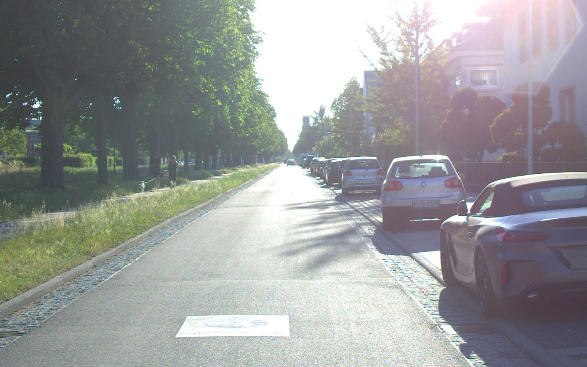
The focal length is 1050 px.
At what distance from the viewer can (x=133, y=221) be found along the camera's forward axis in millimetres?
21310

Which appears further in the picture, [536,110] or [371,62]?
[371,62]

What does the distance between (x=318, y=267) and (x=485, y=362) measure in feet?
22.0

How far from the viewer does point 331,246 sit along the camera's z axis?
18.2 meters

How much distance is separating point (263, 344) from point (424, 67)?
49.3 metres

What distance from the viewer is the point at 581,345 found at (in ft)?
28.3

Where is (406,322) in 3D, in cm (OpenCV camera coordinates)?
(110, 136, 1002)

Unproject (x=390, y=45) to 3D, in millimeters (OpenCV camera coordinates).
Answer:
(5558, -7488, 58586)

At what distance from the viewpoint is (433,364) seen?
7.90 metres

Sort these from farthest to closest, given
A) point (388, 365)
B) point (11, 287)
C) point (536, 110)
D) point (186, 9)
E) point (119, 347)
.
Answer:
point (186, 9) → point (536, 110) → point (11, 287) → point (119, 347) → point (388, 365)

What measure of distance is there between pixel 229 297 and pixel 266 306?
0.87 meters

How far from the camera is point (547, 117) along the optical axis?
31997 millimetres

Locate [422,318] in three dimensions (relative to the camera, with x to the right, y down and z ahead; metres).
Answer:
(1.27, 1.34, 10.17)

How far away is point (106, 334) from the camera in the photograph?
31.0ft

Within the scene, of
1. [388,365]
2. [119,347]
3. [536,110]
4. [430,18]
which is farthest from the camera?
[430,18]

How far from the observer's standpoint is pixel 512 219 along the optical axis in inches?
387

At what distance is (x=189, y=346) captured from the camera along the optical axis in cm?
869

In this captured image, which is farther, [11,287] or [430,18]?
[430,18]

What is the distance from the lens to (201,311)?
10646 millimetres

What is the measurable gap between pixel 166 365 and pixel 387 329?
8.15ft

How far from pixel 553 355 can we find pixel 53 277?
729 centimetres

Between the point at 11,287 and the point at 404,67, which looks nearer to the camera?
the point at 11,287

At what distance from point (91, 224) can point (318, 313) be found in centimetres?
1009
